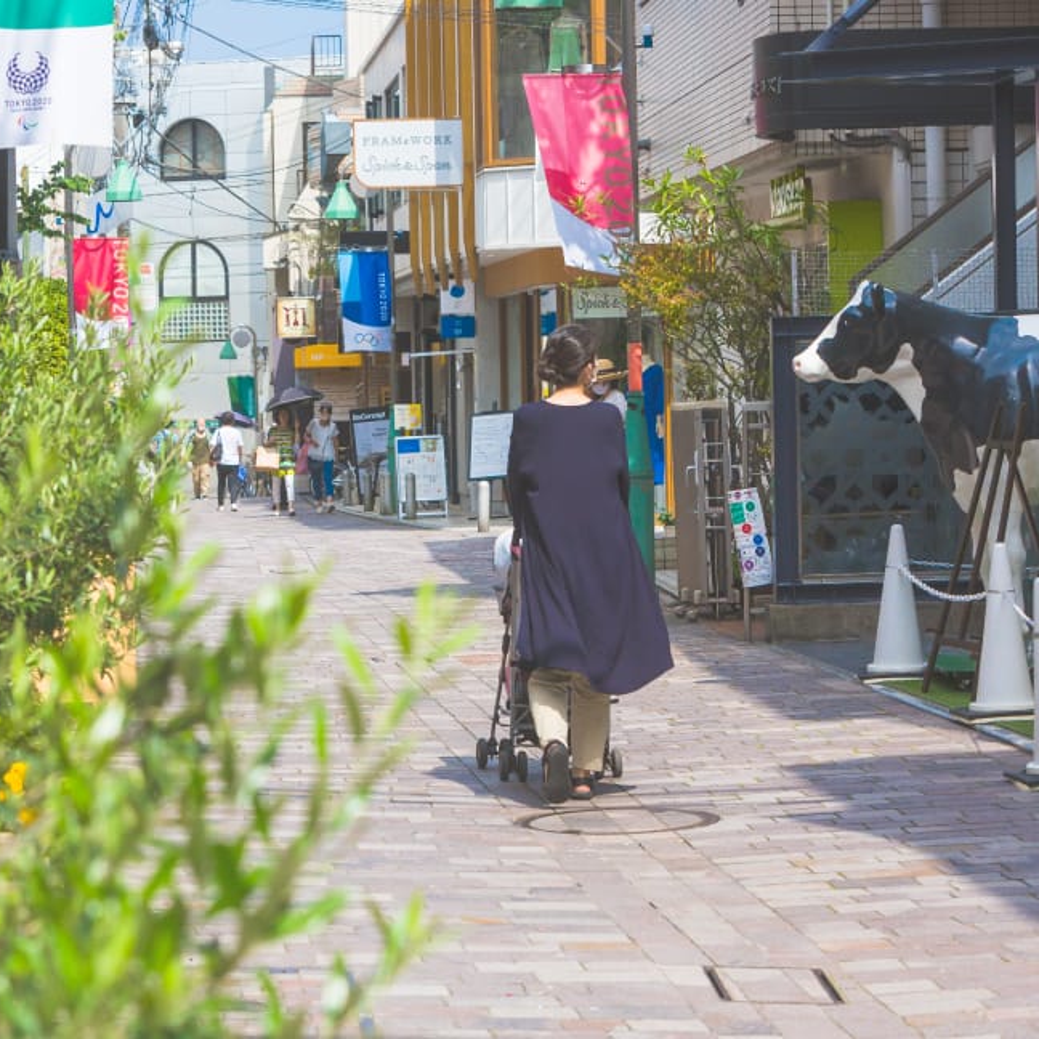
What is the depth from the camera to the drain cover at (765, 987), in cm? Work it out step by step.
Edges: (709, 984), (836, 986)
Actual size parallel to the image plane ≈ 33.9 cm
Size in the image = √((836 - 709)² + (986 - 984)²) = 127 px
Focal length ≈ 2290 px
Distance = focal length × actual size / size in the image = 2290 × 33.9 / 127 = 611.3 cm
